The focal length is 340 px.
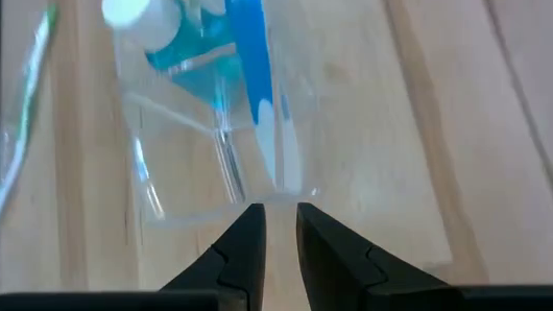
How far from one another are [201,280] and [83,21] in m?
0.28

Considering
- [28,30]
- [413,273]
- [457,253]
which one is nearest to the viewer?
[413,273]

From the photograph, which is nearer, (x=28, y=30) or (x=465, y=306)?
(x=465, y=306)

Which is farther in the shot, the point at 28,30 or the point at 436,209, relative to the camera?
the point at 28,30

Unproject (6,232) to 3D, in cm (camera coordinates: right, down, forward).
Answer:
(-21.6, 6.1, 25.4)

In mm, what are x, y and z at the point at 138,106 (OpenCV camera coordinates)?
(-97, -34, 233)

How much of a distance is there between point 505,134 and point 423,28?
0.07 meters

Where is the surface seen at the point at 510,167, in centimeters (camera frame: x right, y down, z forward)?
(10.5, 0.6, 15.9)

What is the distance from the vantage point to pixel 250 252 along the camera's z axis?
0.235ft

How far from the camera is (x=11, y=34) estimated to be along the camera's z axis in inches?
11.69

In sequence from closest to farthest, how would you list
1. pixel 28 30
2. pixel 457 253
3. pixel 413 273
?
pixel 413 273
pixel 457 253
pixel 28 30

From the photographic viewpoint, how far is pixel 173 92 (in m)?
0.23

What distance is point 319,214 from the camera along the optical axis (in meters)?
0.10

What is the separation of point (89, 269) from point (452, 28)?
0.26 meters

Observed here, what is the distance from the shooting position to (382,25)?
0.19 m

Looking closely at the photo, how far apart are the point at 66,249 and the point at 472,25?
0.29 meters

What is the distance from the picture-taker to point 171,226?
0.684 feet

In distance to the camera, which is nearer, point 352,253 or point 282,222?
point 352,253

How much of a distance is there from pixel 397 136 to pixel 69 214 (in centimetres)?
22.7

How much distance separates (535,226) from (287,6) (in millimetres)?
170

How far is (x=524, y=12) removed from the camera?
16.8 centimetres

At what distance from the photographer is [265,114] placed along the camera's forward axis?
12.9cm

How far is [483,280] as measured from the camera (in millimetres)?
154
